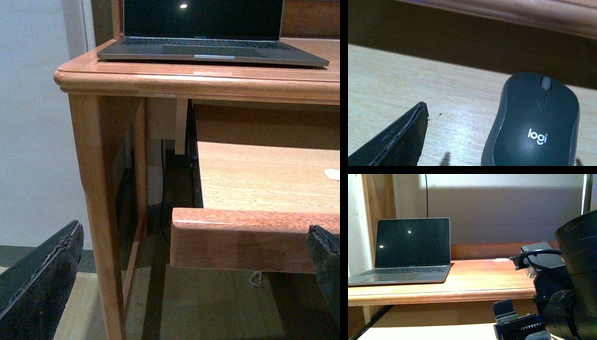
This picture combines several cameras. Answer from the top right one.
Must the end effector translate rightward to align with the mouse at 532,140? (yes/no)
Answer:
Yes
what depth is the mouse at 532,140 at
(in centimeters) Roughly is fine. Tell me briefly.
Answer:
Depth: 13 centimeters.
